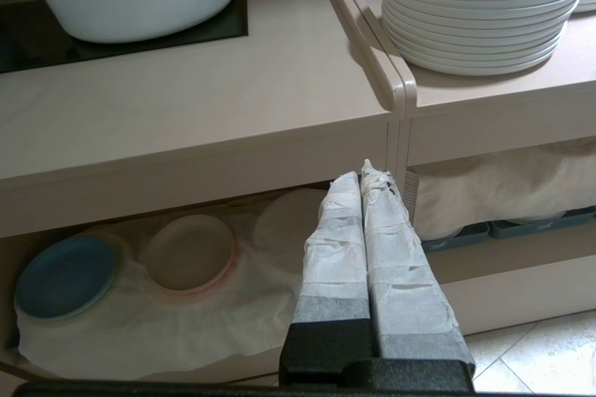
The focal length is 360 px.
Question: Give me the width of the beige-pink plate @ (189, 253), please. Reply in plain English.
Answer: Measured across, the beige-pink plate @ (189, 253) comes to 192mm.

Question: how far away is the beige-pink plate @ (189, 253) from the camera in this shot
Reply in plain English.
Answer: The beige-pink plate @ (189, 253) sits 801mm from the camera.

Question: Find the distance between the blue plate @ (64, 276) and the beige-pink plate @ (189, 253). Reply in plain English.
Answer: Taking depth into account, the blue plate @ (64, 276) and the beige-pink plate @ (189, 253) are 277mm apart.

